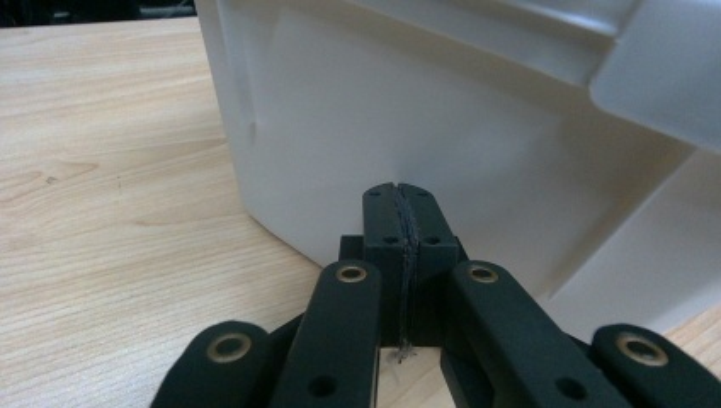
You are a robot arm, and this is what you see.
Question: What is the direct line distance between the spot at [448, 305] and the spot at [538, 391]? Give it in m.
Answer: Approximately 0.031 m.

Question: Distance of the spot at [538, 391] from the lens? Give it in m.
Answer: Approximately 0.047 m.

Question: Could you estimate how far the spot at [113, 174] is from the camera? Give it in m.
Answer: Approximately 0.199 m.

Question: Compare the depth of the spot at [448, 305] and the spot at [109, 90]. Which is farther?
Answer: The spot at [109, 90].

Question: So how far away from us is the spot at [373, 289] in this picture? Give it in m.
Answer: Approximately 0.069 m.

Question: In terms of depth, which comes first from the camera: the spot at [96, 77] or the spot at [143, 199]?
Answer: The spot at [143, 199].

